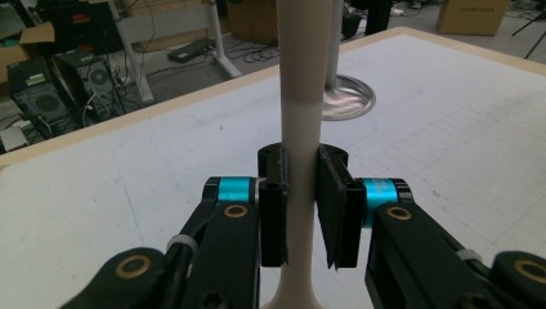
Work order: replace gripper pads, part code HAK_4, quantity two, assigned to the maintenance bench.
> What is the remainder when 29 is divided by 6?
Five
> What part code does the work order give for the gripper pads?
HAK_4
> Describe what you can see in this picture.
A black two-fingered gripper with blue bands is closed around a pale upright pole above a white tabletop, with a round metal base, computer equipment and cardboard boxes behind it.
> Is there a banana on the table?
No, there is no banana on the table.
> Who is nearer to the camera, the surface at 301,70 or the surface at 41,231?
surface at 301,70
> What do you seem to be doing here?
Gripping a pale upright pole
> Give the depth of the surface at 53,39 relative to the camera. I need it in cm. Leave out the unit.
194.8
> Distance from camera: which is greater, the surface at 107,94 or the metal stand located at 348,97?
surface at 107,94
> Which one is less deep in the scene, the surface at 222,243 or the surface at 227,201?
surface at 222,243
